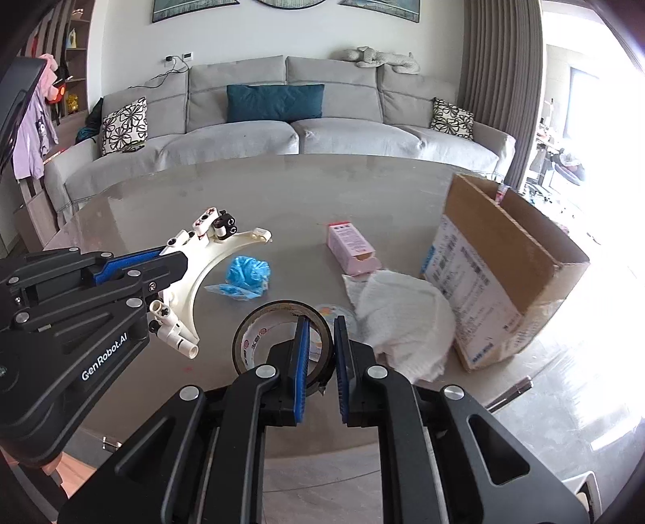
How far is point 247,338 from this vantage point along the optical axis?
11.6cm

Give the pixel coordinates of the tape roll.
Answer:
(258,338)

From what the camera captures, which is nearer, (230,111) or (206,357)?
(206,357)

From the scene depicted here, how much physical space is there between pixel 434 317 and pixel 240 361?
0.510 ft

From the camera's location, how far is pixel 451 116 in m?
1.58

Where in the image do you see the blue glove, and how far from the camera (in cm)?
(248, 274), 23.8 cm

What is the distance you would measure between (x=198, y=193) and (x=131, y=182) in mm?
340

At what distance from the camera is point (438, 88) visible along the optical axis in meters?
1.66

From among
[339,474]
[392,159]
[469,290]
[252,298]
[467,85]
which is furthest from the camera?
[467,85]

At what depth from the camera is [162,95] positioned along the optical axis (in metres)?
1.19

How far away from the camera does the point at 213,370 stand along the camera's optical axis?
17.6 centimetres

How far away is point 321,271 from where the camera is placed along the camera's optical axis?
27.6 centimetres

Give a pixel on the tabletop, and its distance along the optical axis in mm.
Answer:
(322, 193), 441 mm

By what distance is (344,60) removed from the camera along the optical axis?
147.9 cm

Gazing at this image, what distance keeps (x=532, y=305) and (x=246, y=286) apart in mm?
239

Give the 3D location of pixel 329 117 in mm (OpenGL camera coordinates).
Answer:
(53, 1053, -1541)

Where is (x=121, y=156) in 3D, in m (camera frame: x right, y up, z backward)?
(-1.095, 0.594, -0.920)

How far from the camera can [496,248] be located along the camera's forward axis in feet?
0.48

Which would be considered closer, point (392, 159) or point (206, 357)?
point (206, 357)

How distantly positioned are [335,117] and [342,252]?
165.4 centimetres
